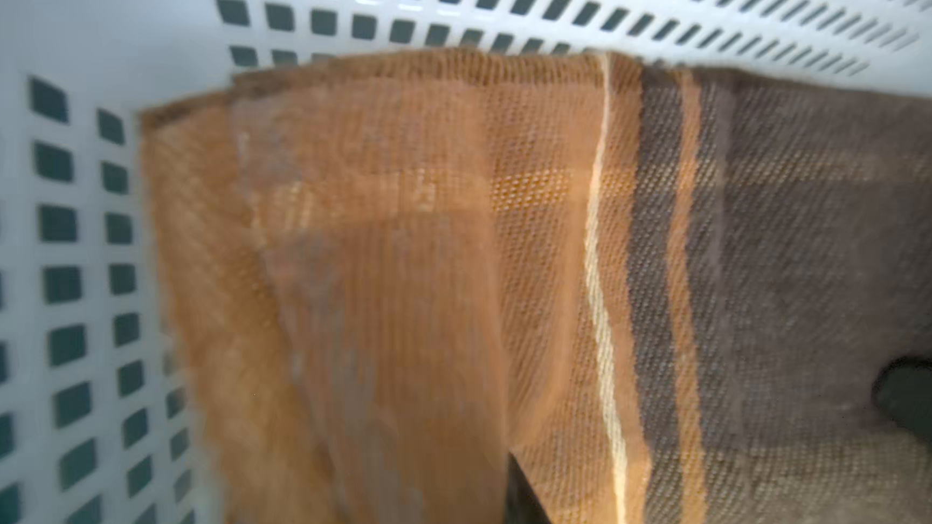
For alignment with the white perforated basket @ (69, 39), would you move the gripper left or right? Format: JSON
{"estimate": "left"}
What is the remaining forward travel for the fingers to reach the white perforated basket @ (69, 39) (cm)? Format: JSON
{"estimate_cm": 1.1}
